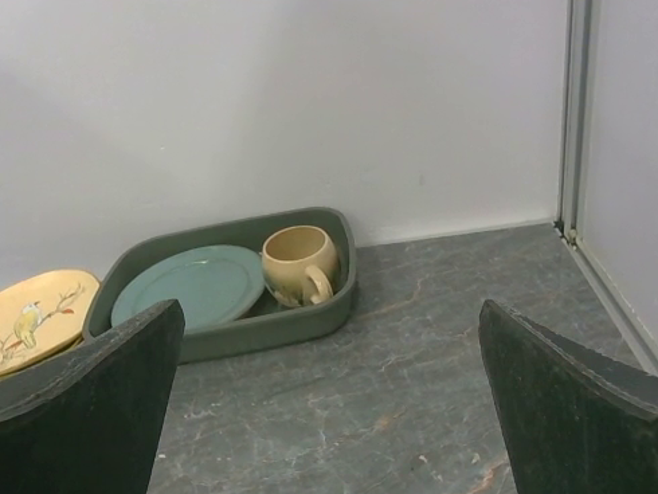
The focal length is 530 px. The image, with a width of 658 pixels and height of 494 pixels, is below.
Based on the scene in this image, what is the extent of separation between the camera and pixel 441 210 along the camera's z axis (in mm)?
814

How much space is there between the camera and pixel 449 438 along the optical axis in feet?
1.642

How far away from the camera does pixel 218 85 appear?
722mm

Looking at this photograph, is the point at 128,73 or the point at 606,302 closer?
the point at 606,302

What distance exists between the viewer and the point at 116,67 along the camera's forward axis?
712mm

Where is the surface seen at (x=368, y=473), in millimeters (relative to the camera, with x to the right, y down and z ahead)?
(37, 209, 486)

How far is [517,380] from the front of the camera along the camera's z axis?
0.391 ft

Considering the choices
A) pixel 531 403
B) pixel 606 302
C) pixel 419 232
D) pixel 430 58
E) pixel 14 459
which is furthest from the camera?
pixel 419 232

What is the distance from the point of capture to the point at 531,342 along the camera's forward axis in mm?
111

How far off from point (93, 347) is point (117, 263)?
2.347 ft

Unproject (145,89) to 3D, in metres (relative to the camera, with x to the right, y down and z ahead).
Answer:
(-0.254, -0.219, 0.726)

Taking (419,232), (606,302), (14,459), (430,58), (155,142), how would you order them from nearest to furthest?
(14,459) < (606,302) < (430,58) < (155,142) < (419,232)

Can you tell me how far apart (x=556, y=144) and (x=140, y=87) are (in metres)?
0.596

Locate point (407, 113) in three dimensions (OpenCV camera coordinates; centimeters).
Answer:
(11.1, -18.8, 73.6)

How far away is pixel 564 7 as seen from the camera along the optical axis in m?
0.655

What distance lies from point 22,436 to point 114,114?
751 mm

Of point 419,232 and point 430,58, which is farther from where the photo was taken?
point 419,232

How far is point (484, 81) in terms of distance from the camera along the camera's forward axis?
708 millimetres

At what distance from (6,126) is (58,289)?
24.8cm

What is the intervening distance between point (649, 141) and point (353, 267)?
1.169 ft

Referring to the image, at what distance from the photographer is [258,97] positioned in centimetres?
73.0

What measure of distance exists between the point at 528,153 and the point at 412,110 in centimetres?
18.4

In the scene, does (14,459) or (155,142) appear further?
(155,142)
